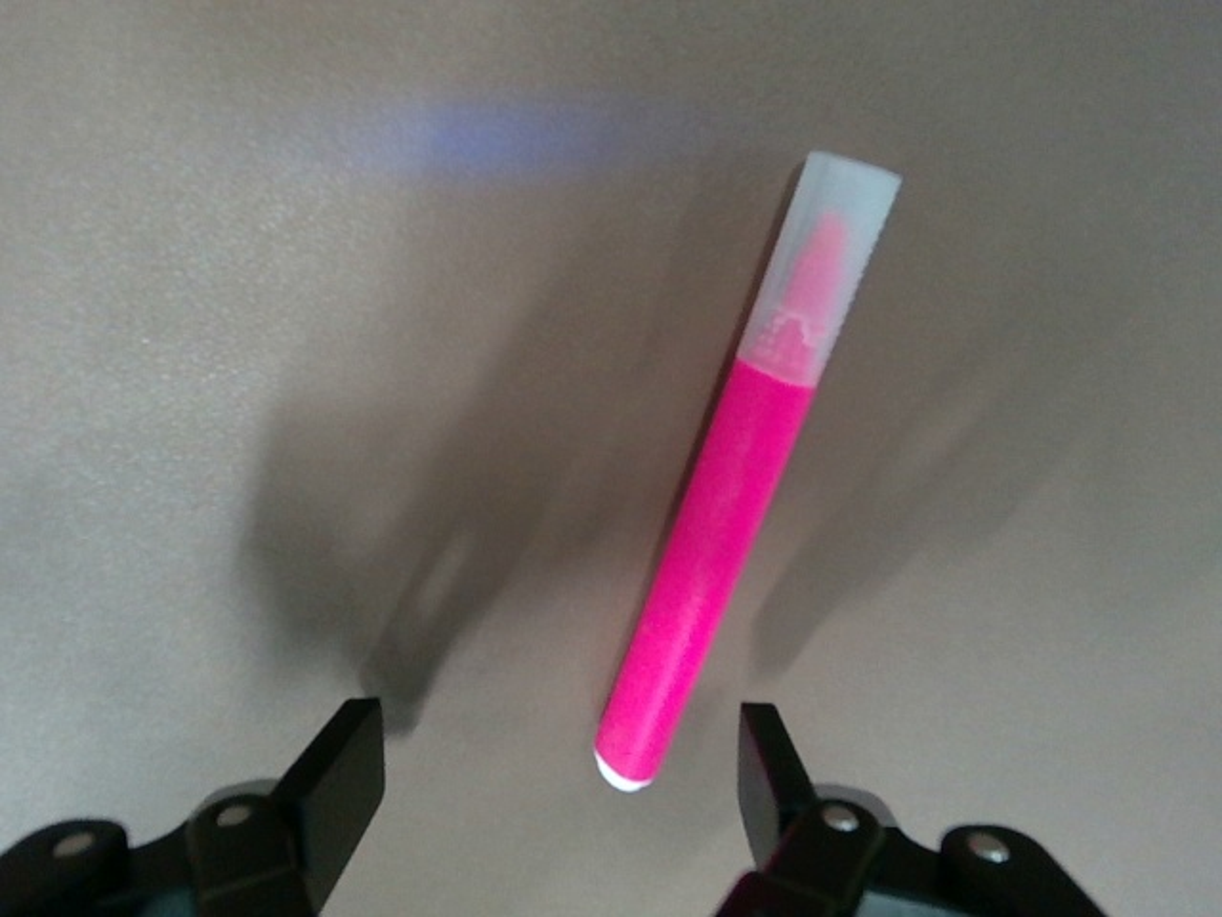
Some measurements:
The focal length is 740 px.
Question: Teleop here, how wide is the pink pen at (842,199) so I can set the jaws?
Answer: approx. 1.5 cm

